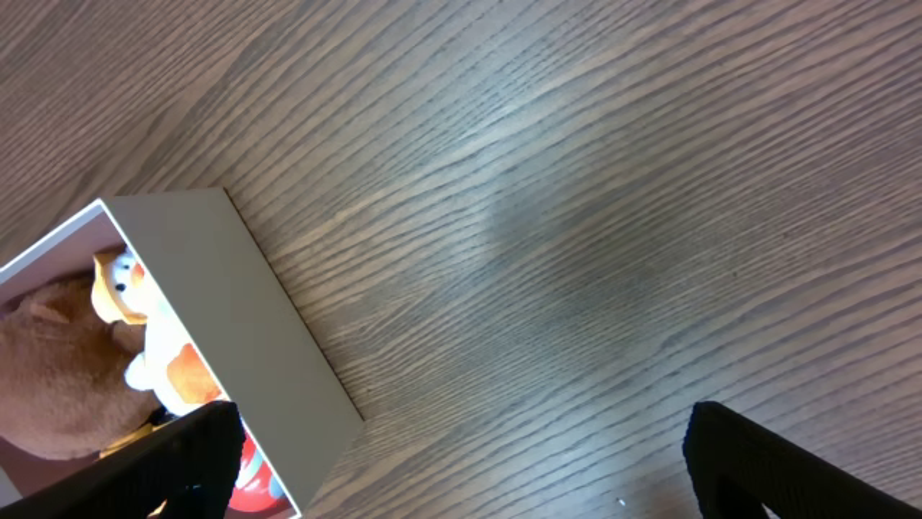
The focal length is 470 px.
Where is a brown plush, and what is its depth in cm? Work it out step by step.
Pixel: (72, 408)
Edge pixels: (50, 285), (87, 454)
Span in the image = sqrt((87 - 50)**2 + (454 - 285)**2) = 173 px
True span ~ 11.2 cm
Depth = focal length * true span / span in the image = 470 * 11.2 / 173 = 30.4 cm
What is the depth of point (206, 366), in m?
0.233
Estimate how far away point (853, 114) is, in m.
0.241
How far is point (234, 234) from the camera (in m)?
0.302
